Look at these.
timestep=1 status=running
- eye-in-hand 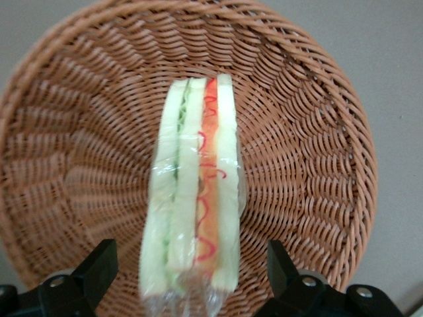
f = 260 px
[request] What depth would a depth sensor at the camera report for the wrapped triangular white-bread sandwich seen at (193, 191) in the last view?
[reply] 5.4 inches
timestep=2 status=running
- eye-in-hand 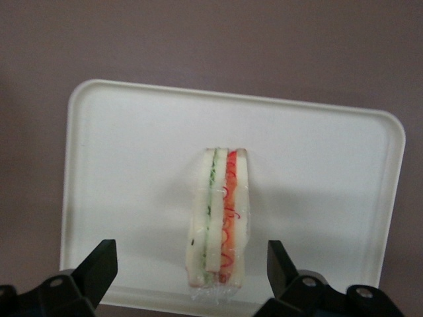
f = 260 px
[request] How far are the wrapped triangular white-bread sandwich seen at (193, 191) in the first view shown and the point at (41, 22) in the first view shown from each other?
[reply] 8.5 inches
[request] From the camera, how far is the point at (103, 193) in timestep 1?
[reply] 9.3 inches
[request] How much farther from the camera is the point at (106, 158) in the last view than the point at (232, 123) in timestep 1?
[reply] 5.4 inches
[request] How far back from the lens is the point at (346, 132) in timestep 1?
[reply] 7.0 inches
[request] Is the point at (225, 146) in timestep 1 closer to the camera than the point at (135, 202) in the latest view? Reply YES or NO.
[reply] YES
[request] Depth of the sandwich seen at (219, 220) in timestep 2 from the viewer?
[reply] 9.1 inches
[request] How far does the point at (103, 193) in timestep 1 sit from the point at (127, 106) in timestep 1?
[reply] 3.3 inches
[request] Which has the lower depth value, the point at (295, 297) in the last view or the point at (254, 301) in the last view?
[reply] the point at (295, 297) in the last view
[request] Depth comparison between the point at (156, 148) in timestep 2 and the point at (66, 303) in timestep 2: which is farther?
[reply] the point at (156, 148) in timestep 2
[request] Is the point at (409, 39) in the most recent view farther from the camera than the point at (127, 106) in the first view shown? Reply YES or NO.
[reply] YES
